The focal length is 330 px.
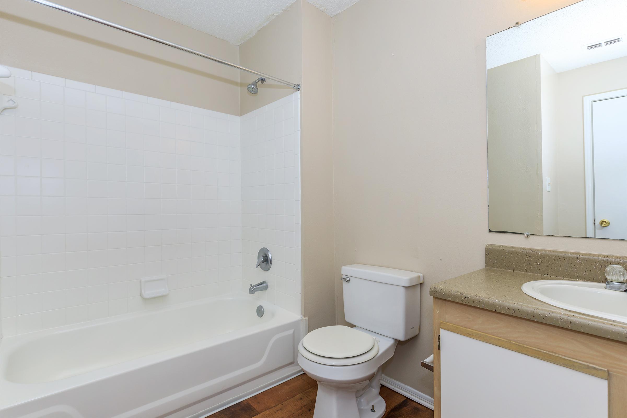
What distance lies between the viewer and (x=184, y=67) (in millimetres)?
2385

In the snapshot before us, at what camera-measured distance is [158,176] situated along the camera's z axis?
7.37ft

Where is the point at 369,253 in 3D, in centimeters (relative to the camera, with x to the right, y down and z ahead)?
(35, 28, 205)

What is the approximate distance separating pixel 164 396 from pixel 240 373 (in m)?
0.40

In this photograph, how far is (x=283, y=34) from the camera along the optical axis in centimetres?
223

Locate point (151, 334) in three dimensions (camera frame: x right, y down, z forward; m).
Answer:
(-1.05, 0.82, 2.12)

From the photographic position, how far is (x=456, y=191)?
1631 mm

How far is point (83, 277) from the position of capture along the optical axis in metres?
1.96

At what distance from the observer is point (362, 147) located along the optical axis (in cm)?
208

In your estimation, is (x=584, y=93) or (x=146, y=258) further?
(x=146, y=258)

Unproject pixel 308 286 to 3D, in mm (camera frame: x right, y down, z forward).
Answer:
(-33, 508, 2137)

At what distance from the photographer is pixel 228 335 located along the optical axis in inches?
71.7

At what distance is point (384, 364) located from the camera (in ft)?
6.55

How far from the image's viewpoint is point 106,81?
6.71 feet

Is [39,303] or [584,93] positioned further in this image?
[39,303]

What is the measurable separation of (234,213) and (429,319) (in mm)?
1628

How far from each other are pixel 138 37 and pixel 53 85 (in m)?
0.64

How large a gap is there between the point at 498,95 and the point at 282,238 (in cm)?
149

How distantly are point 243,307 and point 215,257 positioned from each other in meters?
0.44

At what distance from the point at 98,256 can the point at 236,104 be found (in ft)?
4.90

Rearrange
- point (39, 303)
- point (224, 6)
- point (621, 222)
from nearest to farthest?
1. point (621, 222)
2. point (39, 303)
3. point (224, 6)

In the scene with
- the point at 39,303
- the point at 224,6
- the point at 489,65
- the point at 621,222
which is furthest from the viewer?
the point at 224,6

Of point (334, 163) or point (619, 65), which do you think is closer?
point (619, 65)
